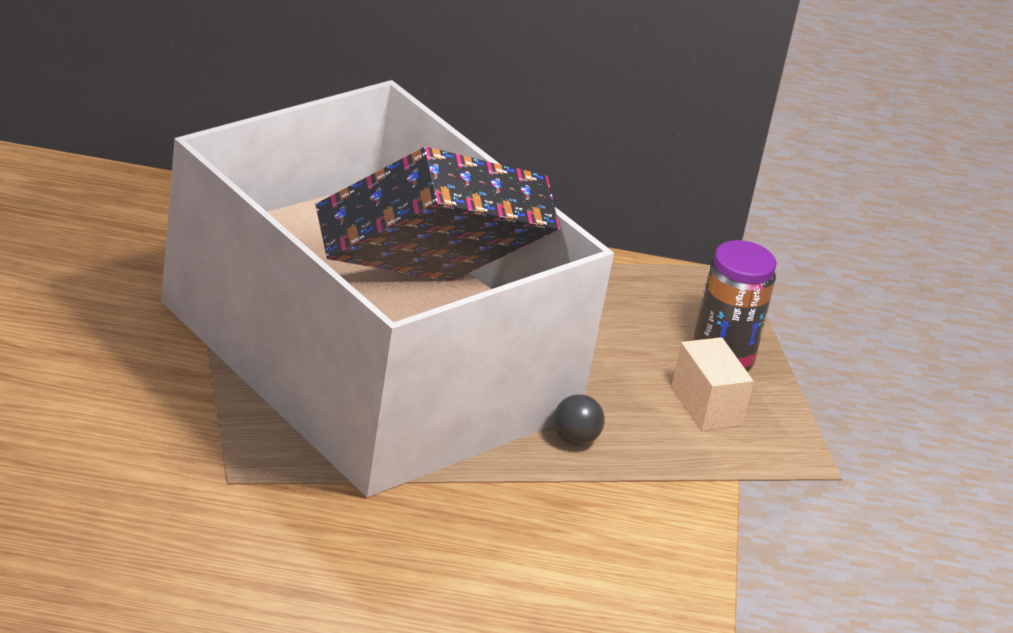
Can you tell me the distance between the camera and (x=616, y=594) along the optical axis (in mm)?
2580

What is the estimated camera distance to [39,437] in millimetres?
2651

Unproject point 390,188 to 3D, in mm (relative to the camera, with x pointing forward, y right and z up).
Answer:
(2612, -121, 133)

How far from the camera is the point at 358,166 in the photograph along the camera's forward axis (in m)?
2.96

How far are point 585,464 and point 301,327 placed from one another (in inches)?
13.80

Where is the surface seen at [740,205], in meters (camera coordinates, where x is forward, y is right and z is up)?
(3.312, 0.309, 0.147)

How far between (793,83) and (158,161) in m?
1.95

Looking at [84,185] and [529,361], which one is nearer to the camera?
[529,361]

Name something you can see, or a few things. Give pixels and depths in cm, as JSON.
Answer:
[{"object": "box", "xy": [711, 384], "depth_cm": 279.5}, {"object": "jar", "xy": [737, 297], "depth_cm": 285.8}]

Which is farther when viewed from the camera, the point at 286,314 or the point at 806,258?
the point at 806,258

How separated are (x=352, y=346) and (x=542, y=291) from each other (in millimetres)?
214

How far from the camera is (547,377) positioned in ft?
8.99

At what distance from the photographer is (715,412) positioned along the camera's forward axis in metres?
2.82

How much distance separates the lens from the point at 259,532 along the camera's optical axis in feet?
8.46

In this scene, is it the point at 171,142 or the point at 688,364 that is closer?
the point at 688,364

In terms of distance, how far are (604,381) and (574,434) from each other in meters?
0.15

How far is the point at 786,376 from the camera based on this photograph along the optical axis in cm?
294.2

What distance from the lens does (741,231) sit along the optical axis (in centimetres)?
333.5
